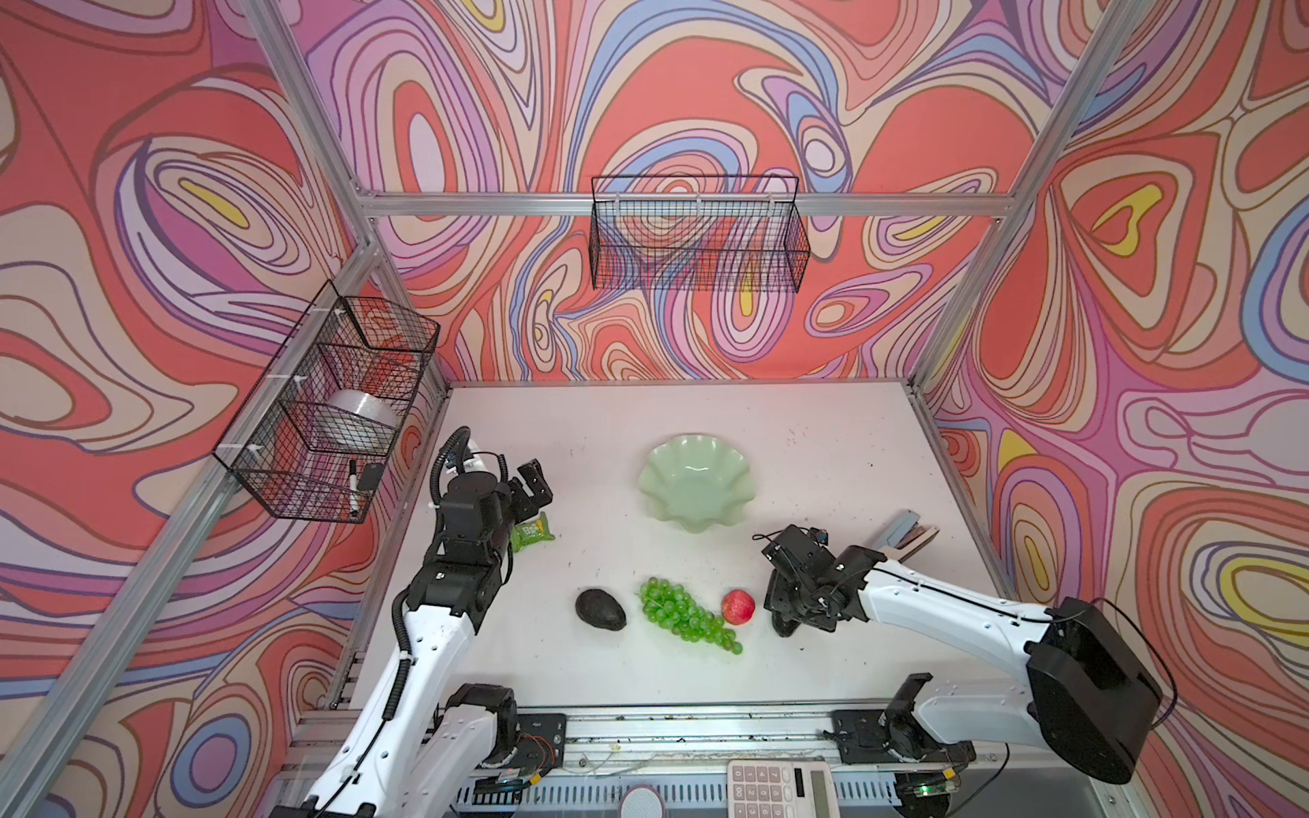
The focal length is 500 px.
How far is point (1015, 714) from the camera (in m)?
0.500
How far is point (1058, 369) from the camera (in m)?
0.847
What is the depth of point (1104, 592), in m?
0.755
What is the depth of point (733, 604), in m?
0.836
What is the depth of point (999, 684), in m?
0.556
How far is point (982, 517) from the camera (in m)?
1.052
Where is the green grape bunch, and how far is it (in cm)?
(667, 603), 82.8 cm
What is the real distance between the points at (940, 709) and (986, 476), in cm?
59.5
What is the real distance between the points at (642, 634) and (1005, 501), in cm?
74.6
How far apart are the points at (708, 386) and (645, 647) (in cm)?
65.7
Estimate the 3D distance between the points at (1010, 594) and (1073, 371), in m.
0.434
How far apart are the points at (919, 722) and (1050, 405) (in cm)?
57.6
